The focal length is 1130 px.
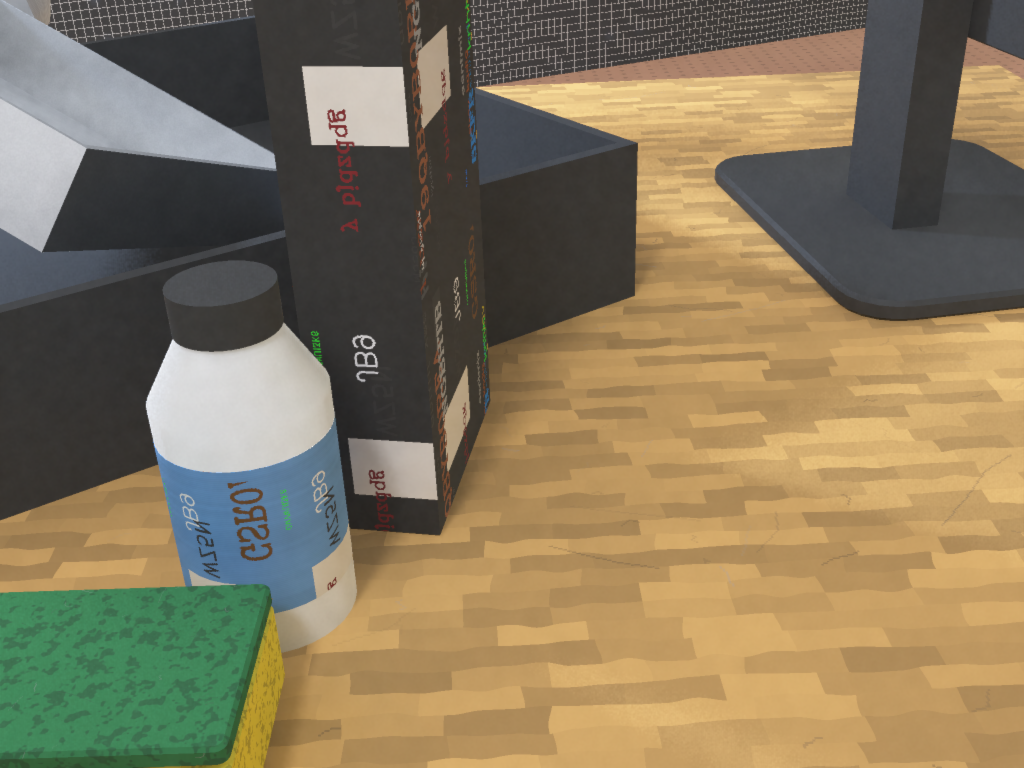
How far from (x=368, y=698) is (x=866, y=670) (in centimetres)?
14.0

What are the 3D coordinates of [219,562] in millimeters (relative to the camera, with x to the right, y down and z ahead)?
(-82, 50, 316)

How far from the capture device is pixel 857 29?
421.8 centimetres

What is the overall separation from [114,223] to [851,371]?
30.1 centimetres

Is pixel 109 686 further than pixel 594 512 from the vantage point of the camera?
No

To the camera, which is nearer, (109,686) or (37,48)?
(109,686)

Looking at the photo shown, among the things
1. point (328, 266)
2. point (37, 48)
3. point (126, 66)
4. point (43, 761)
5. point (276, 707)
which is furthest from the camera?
point (126, 66)

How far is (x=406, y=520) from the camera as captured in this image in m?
0.38

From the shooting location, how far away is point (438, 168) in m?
0.35

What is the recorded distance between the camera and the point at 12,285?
1.869 feet

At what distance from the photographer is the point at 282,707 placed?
12.32 inches

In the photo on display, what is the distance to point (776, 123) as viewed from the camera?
2.553 ft

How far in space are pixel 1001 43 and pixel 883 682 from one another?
0.33 metres

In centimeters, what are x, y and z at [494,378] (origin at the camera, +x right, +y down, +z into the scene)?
(-0.7, -0.2, 47.4)

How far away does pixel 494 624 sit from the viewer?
0.34 m

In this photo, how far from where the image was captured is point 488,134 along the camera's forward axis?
589 millimetres

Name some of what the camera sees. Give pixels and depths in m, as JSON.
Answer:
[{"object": "bottle", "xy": [251, 450], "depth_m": 0.298}]

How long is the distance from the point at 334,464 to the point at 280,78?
4.27 inches
